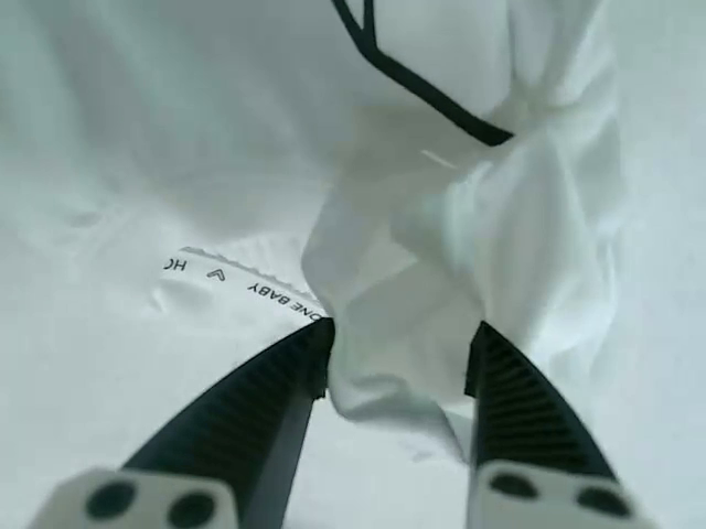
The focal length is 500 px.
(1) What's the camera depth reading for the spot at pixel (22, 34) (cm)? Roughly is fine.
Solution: Approx. 12 cm.
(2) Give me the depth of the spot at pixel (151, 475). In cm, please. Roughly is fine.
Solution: Approx. 8 cm.
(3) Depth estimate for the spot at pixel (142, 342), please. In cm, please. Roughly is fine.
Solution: Approx. 16 cm.
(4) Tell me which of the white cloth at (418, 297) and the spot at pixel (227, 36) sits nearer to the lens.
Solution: The spot at pixel (227, 36).
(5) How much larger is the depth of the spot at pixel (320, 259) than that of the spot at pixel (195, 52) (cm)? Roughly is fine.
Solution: Approx. 2 cm.
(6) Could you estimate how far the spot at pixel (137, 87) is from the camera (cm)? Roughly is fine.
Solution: Approx. 13 cm.
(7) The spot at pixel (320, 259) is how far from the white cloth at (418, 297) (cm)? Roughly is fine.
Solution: Approx. 3 cm.
